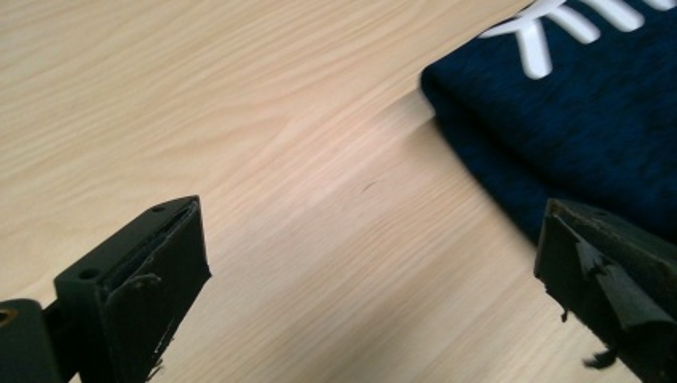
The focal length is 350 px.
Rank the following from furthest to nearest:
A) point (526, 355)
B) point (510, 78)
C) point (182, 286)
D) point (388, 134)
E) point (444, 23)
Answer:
point (444, 23), point (388, 134), point (510, 78), point (526, 355), point (182, 286)

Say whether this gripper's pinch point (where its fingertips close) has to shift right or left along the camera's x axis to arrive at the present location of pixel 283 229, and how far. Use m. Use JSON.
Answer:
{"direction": "left", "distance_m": 0.035}

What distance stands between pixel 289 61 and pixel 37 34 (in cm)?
16.1

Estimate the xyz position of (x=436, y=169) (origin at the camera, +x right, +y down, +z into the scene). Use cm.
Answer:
(5.0, -1.1, 17.6)

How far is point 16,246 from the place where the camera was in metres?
0.15

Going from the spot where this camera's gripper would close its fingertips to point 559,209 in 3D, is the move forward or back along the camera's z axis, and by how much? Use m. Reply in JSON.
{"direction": "back", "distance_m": 0.032}

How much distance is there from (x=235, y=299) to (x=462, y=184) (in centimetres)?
11.9

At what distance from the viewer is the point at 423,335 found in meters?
0.14

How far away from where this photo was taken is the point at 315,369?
0.433ft

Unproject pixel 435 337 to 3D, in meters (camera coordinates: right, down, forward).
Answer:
(0.039, 0.058, 0.138)

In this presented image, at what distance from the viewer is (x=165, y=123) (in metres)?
0.18

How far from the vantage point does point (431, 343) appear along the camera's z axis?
0.14 metres

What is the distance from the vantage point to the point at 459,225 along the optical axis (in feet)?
0.53

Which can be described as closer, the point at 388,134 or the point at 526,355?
the point at 526,355

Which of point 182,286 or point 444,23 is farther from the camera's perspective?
point 444,23

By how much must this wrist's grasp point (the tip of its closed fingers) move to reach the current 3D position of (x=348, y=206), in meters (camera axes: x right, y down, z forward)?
(-0.005, 0.000, 0.052)

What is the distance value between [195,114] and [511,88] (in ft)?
0.52

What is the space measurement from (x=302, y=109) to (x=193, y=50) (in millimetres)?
84

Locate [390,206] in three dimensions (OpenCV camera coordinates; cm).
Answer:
(2.5, 0.7, 16.6)

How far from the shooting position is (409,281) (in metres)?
0.15

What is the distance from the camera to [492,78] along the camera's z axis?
0.16 m

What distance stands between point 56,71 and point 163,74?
0.06 meters

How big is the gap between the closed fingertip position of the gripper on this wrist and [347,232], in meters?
0.05

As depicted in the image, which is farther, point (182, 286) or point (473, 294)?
point (473, 294)

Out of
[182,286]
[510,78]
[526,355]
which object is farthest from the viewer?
[510,78]

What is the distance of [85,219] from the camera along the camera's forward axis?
0.519 feet

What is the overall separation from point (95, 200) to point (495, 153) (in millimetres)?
192
